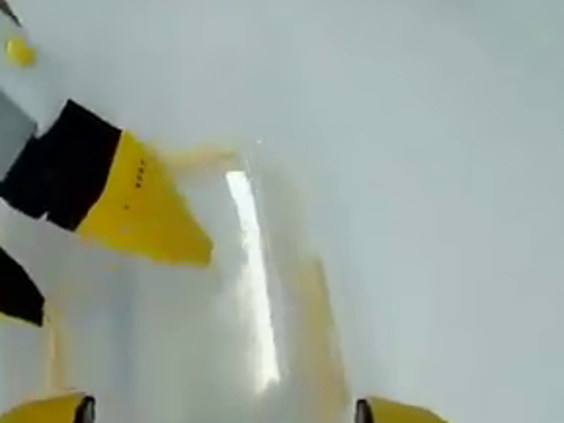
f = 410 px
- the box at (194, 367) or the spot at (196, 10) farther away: The spot at (196, 10)
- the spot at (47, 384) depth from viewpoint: 20.2 centimeters
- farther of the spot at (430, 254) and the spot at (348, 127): The spot at (348, 127)
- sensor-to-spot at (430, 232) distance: 24.1 centimeters
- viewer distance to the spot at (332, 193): 25.4 centimeters
